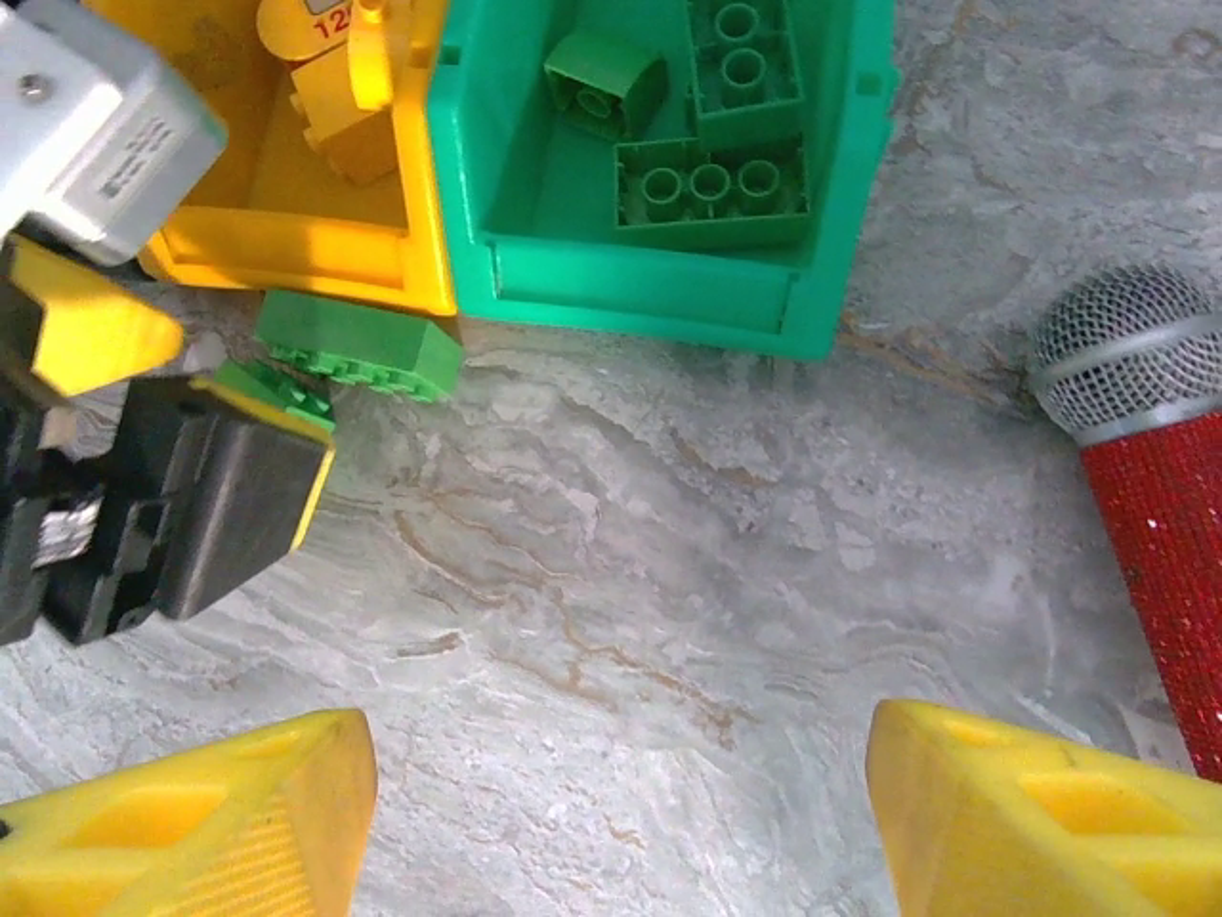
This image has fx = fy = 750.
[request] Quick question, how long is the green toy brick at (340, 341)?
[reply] About 7.1 cm
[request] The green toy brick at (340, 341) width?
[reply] About 2.6 cm
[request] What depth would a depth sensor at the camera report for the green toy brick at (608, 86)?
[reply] About 24.6 cm
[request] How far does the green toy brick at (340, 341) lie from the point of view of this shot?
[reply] About 25.2 cm
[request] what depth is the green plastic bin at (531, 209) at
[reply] About 26.9 cm
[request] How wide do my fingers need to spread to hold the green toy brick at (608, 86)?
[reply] About 4.2 cm
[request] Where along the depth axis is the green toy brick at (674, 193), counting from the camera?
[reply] About 25.3 cm
